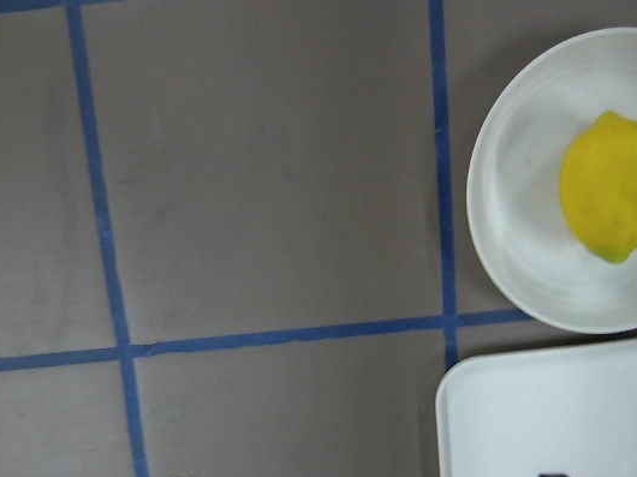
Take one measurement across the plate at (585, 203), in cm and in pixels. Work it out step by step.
Physical size ≈ 19.7 cm
Endpoints: (585, 34), (585, 332)
Size in the image = 332 - 34 = 298 px
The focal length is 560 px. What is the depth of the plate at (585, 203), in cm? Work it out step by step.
Depth = focal length × physical size / size in the image = 560 × 19.7 / 298 = 37.0 cm
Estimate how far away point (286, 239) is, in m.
0.393
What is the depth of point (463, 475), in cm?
43.1
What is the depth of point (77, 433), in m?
0.414
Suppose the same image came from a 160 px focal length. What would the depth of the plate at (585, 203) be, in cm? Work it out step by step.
Depth = focal length × physical size / size in the image = 160 × 19.7 / 298 = 10.6 cm
